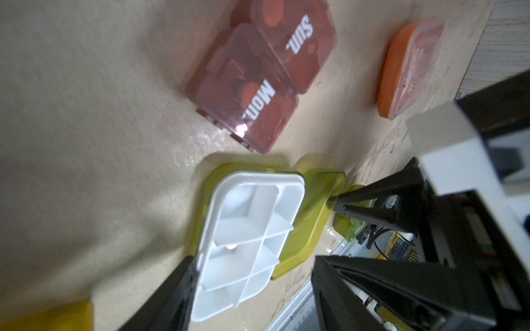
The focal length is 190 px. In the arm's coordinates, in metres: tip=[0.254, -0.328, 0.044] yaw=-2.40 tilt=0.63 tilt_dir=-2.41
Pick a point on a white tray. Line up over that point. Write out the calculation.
White tray: at (254, 200)
Going straight down, the gripper lands at: (230, 230)
Offset right in the image ≈ 0.014 m
Offset up in the image ≈ 0.020 m
Image right, in the arm's axes = (cos(yaw), sin(yaw)) = (cos(-2.40), sin(-2.40)) = (-0.737, -0.675)
Image up, in the arm's axes = (-sin(yaw), cos(yaw)) = (0.675, -0.737)
Move = offset right × image right + offset up × image up = 0.014 × (-0.737, -0.675) + 0.020 × (0.675, -0.737) = (0.003, -0.024) m
Goal = tip + move = (0.254, -0.328) + (0.003, -0.024) = (0.257, -0.352) m
Distance to move = √(0.003² + (-0.024)²) = 0.024 m
Lined up already (within 0.02 m)? 0.024 ≥ 0.02, so no
